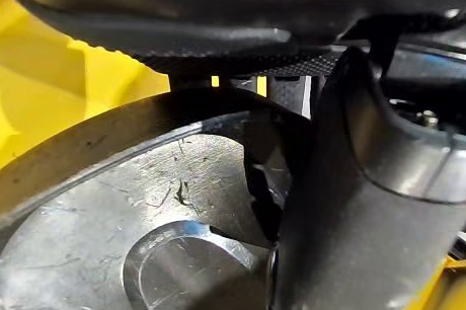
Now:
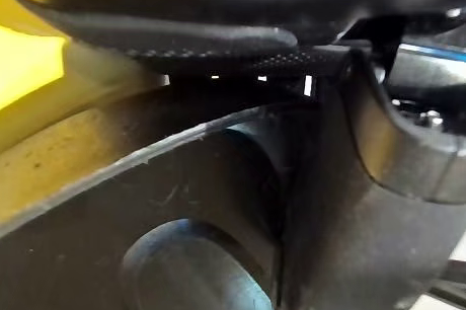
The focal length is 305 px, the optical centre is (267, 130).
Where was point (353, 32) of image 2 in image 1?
on the gripper
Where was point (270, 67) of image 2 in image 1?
on the gripper
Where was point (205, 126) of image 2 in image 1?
moved
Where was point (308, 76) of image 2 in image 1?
on the gripper
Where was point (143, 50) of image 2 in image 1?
on the gripper
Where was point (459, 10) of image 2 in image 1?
on the gripper
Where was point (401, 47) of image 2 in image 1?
moved
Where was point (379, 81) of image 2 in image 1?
on the gripper
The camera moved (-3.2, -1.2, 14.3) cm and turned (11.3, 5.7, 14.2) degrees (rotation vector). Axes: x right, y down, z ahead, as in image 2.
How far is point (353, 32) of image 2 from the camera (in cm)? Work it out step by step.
Same point in image 1: it moves with the camera, so can't triangulate
Depth by eye ≈ 6.5 cm
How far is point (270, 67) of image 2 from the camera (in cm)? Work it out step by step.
Same point in image 1: it moves with the camera, so can't triangulate
Depth by eye ≈ 7.5 cm
